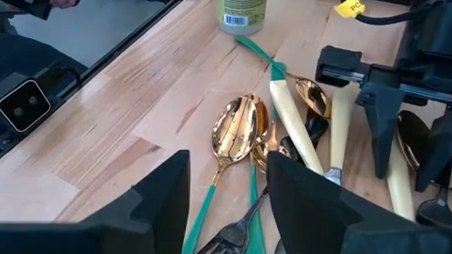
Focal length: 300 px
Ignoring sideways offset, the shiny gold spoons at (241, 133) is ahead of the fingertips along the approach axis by 154 mm.
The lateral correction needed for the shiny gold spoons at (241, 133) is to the right.
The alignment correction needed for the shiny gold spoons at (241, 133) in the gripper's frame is 25 mm right and 58 mm down.
